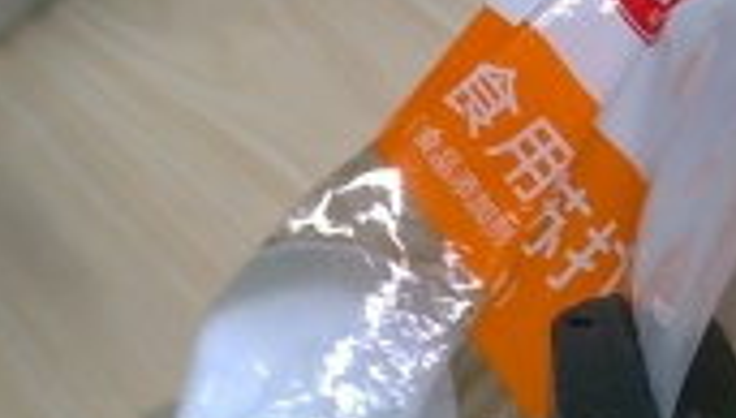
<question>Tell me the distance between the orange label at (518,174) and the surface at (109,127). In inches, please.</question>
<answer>around 7.0 inches</answer>
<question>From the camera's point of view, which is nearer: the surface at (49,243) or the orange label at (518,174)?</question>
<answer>the orange label at (518,174)</answer>
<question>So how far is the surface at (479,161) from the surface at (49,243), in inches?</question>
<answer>around 6.5 inches</answer>
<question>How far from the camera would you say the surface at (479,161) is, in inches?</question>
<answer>around 6.5 inches</answer>
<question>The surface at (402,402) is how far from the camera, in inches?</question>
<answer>around 6.4 inches</answer>
